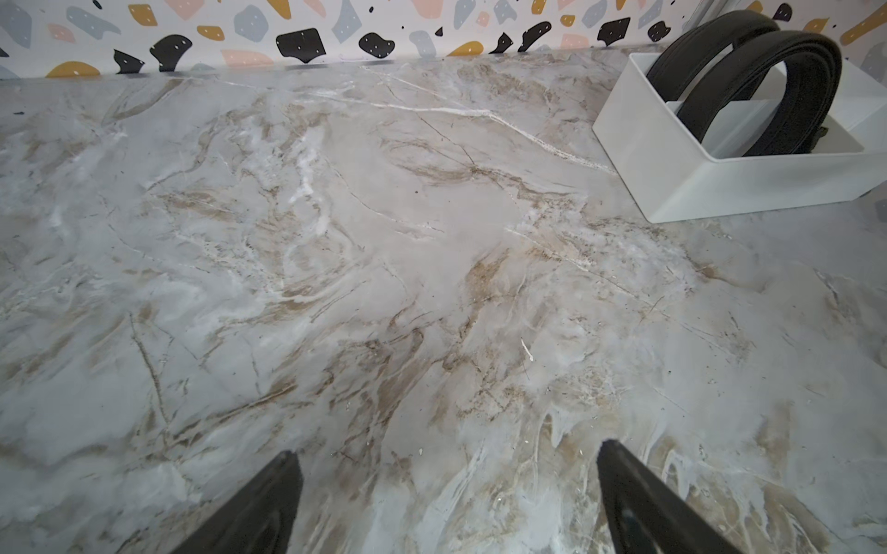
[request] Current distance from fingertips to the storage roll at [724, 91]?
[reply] About 356 mm.
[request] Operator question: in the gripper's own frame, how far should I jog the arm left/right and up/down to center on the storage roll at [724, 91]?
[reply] Right 240 mm, then up 109 mm.
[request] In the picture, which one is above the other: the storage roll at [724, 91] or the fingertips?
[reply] The storage roll at [724, 91].
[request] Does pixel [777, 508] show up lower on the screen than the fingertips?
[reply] Yes.
